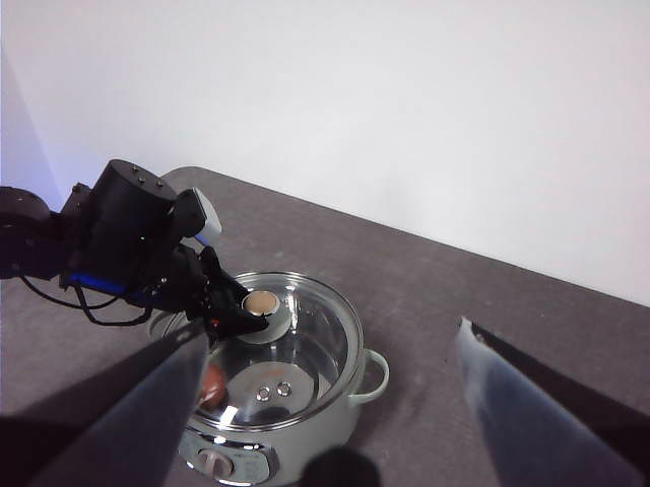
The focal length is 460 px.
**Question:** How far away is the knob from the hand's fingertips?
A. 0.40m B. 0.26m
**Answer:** A

